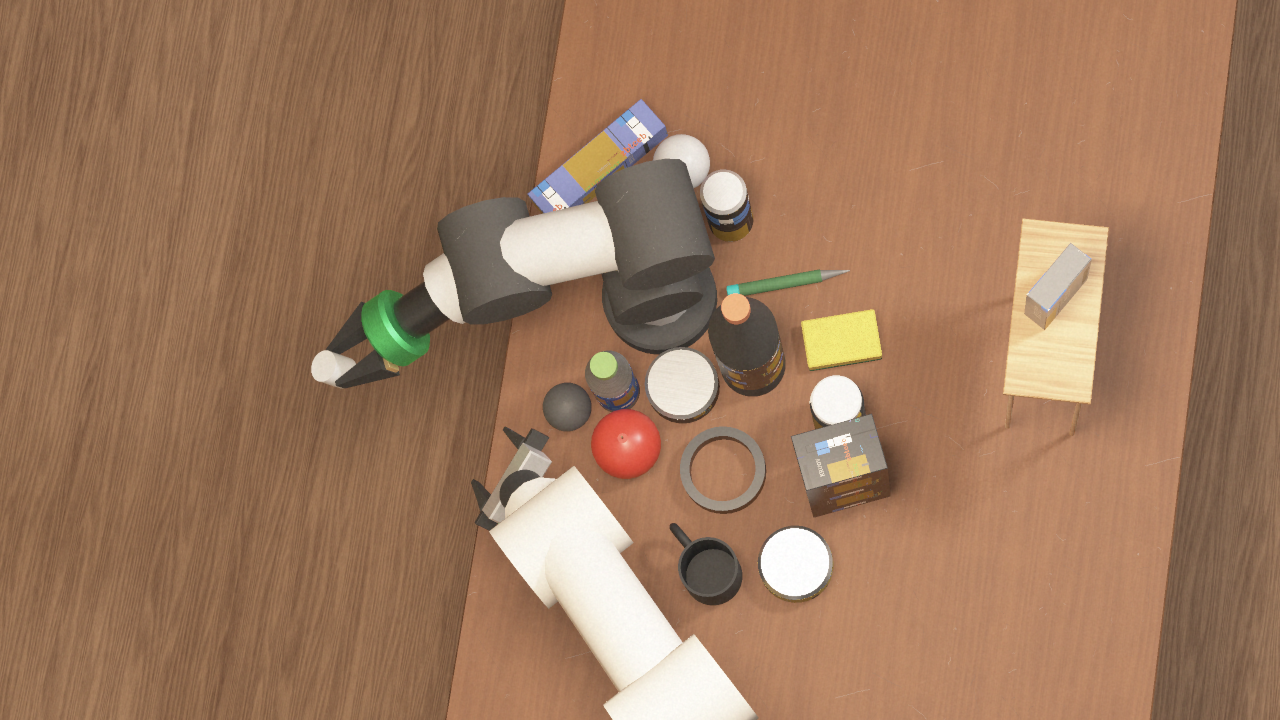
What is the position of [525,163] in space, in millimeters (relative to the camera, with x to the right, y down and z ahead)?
(-163, -280, 4184)

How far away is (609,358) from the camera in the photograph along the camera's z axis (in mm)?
3274

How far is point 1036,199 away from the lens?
11.209 ft

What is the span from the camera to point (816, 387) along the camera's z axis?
327.3 centimetres

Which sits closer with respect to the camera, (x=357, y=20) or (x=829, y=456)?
(x=829, y=456)

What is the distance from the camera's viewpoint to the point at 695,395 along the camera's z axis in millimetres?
3373

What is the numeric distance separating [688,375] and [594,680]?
0.37 m

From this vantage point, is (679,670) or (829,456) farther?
(829,456)

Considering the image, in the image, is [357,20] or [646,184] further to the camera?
[357,20]

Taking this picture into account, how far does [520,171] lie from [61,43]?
712mm

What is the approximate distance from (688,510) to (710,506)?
0.119 ft

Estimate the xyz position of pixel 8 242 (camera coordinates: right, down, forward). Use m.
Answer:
(-0.912, -0.170, 4.237)

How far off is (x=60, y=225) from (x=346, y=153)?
0.43 meters

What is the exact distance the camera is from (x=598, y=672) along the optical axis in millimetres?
3354

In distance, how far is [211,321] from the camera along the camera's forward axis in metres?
4.18

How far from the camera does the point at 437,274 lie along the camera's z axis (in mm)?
3207

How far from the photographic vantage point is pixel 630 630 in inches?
112.74
